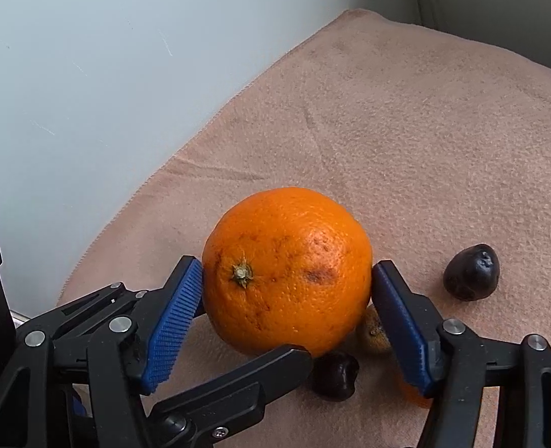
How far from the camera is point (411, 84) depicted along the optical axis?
195 mm

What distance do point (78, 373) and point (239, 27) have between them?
0.263 metres

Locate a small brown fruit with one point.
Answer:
(375, 332)

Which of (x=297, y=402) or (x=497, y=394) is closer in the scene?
(x=497, y=394)

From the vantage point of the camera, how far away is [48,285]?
0.800 ft

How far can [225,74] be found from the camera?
0.807ft

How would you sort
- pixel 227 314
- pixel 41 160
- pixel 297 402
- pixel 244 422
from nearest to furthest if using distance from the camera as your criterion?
1. pixel 244 422
2. pixel 227 314
3. pixel 297 402
4. pixel 41 160

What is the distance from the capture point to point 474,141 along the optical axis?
0.153 m

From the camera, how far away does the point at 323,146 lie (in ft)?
0.671

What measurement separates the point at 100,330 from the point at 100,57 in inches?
7.64

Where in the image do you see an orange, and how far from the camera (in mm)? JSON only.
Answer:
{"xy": [287, 269], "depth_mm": 101}

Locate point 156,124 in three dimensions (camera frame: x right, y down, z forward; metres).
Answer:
(-0.099, -0.080, 0.235)

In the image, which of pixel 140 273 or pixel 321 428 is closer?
pixel 321 428

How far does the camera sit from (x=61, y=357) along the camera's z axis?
0.066 meters

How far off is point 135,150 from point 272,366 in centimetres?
21.3

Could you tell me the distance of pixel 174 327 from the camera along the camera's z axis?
89 mm

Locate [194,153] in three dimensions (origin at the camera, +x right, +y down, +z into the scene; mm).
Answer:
(-70, -59, 255)

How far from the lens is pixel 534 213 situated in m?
0.120

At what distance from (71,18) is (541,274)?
1.037 ft

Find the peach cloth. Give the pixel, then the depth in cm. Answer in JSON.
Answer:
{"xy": [484, 147], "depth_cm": 14.9}
